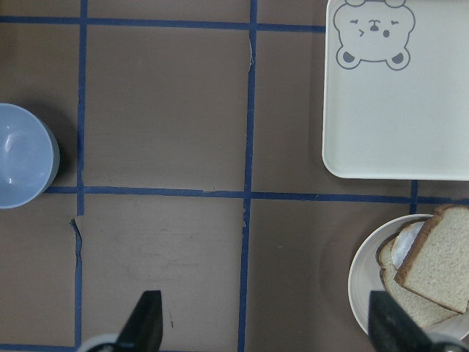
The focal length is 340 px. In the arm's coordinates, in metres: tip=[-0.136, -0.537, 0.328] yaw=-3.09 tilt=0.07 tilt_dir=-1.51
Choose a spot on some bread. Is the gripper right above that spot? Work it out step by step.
Bread: pixel (434, 270)
Spot straight below the gripper: (245, 208)
Gap right in the picture ≈ 0.250 m
Gap up in the picture ≈ -0.082 m
Picture right, in the arm's axes = (cos(yaw), sin(yaw)) = (cos(-3.09), sin(-3.09)) = (-0.999, -0.052)
Picture up, in the arm's axes = (-sin(yaw), cos(yaw)) = (0.052, -0.999)
Move = gap right · picture right + gap up · picture up = 0.250 · (-0.999, -0.052) + (-0.082) · (0.052, -0.999) = (-0.254, 0.069) m
New position = tip + move = (-0.136, -0.537) + (-0.254, 0.069) = (-0.390, -0.468) m
Distance to move = √((-0.254)² + 0.069²) = 0.263 m
Lined up (within 0.02 m)? 0.263 ≥ 0.02, so no
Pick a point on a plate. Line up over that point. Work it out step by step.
Plate: pixel (363, 275)
Spot straight below the gripper: (245, 208)
Gap right in the picture ≈ 0.170 m
Gap up in the picture ≈ -0.100 m
Picture right, in the arm's axes = (cos(yaw), sin(yaw)) = (cos(-3.09), sin(-3.09)) = (-0.999, -0.052)
Picture up, in the arm's axes = (-sin(yaw), cos(yaw)) = (0.052, -0.999)
Move = gap right · picture right + gap up · picture up = 0.170 · (-0.999, -0.052) + (-0.100) · (0.052, -0.999) = (-0.175, 0.091) m
New position = tip + move = (-0.136, -0.537) + (-0.175, 0.091) = (-0.311, -0.446) m
Distance to move = √((-0.175)² + 0.091²) = 0.197 m
Lined up before the move (within 0.02 m)? 0.197 ≥ 0.02, so no
